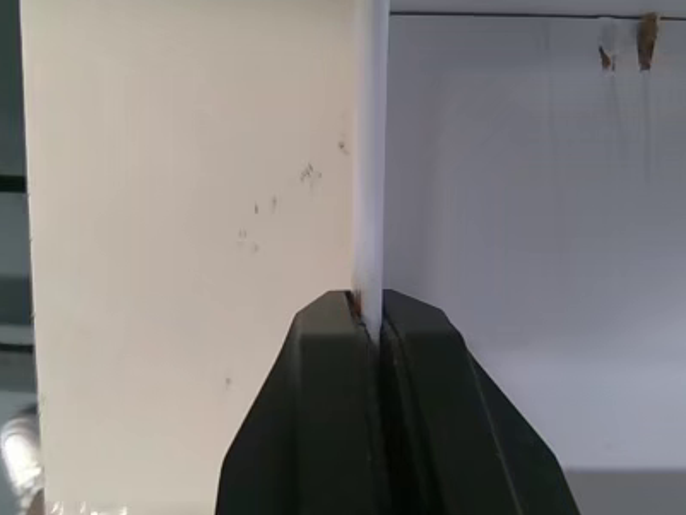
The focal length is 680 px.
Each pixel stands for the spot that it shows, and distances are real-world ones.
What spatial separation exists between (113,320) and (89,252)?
1.5 centimetres

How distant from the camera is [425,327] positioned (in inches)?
3.08

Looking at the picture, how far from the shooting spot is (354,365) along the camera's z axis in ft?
0.24

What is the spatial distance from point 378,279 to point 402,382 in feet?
0.05

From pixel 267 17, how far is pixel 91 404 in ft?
0.28

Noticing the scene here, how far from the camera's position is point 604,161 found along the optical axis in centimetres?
12.4

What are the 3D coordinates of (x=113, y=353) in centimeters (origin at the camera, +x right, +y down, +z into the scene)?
(-4.7, 2.0, 13.6)

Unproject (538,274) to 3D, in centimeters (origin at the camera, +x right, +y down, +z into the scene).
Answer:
(3.5, 0.3, 12.5)

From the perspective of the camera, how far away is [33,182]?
5.25 inches

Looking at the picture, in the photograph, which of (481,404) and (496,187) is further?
(496,187)

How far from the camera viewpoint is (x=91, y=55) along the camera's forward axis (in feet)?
0.43

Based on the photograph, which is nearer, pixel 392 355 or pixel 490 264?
pixel 392 355

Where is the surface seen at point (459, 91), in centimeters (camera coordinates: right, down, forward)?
(2.1, -2.9, 12.2)

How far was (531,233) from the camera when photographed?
12.4 centimetres

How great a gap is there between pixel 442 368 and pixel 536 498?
0.02 metres

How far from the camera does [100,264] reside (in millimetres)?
135

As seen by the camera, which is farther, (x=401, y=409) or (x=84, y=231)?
(x=84, y=231)

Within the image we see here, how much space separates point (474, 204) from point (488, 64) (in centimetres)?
2.5

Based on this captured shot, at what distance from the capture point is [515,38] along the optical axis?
121mm

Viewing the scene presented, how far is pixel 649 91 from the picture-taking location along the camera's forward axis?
124mm
